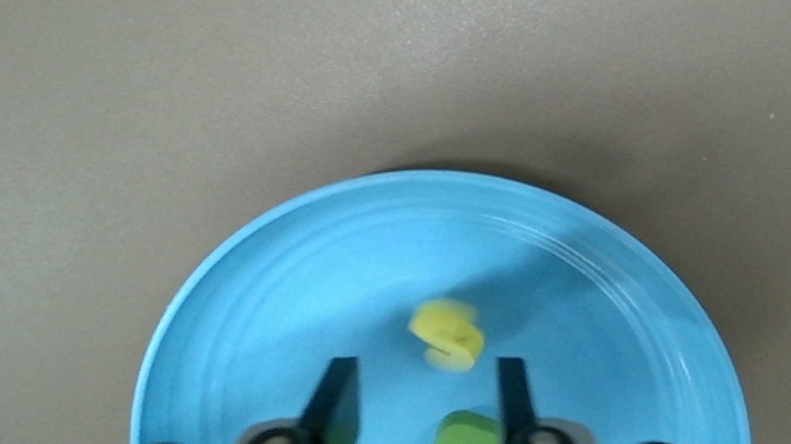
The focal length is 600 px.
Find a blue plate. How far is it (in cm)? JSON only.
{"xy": [322, 280], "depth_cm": 20.2}
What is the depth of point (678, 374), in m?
0.20
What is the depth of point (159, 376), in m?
0.20
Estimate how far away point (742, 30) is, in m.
0.19
